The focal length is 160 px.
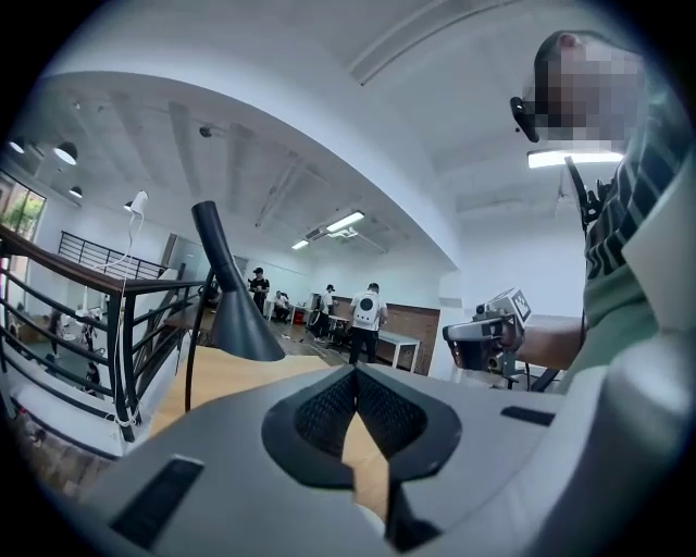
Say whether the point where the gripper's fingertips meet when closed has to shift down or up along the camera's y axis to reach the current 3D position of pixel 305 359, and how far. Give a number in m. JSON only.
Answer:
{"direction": "down", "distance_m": 0.473}

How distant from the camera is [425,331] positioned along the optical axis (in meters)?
3.094

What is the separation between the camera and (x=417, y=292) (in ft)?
11.036

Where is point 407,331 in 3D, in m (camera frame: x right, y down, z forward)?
(1.224, 1.068, 3.401)

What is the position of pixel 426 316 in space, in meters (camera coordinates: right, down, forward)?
(1.540, 0.687, 3.137)

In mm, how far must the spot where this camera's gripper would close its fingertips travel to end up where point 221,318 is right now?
260

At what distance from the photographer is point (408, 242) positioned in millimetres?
3804

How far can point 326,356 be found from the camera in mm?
3474

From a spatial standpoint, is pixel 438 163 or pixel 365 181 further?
pixel 438 163

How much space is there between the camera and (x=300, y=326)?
6161 mm

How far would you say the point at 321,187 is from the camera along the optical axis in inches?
126.14

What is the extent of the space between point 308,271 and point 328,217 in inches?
128.28

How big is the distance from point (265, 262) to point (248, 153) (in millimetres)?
4119

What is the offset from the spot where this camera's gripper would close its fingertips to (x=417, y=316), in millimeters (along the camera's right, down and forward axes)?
(1385, 660, 3189)

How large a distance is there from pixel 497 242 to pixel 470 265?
65.8cm

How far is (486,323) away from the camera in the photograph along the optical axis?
0.732ft

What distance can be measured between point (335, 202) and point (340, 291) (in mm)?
2751

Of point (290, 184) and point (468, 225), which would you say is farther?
point (290, 184)

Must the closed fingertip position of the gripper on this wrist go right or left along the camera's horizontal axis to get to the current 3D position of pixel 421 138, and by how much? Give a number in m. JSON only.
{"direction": "right", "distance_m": 0.940}

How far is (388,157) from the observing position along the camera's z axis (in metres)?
1.368

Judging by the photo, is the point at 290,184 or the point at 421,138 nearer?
the point at 421,138

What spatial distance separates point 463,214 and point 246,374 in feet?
12.068

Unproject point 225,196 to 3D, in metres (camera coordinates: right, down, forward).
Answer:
(-3.945, -2.713, 4.089)

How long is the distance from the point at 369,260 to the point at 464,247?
2.553 m

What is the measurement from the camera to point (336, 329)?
451.7cm

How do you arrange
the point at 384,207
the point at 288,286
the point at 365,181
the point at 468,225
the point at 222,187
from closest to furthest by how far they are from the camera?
the point at 365,181
the point at 384,207
the point at 468,225
the point at 222,187
the point at 288,286

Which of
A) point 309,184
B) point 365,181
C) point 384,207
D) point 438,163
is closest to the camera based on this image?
point 365,181
